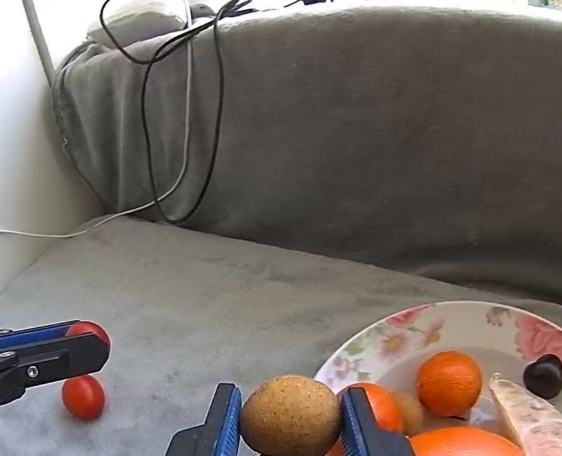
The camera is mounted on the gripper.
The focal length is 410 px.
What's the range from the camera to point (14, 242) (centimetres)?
41.8cm.
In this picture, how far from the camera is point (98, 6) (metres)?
0.455m.
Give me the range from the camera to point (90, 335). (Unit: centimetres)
16.9cm.
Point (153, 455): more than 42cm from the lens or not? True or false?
False.
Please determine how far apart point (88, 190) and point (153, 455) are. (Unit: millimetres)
393mm.
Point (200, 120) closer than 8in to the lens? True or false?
False.
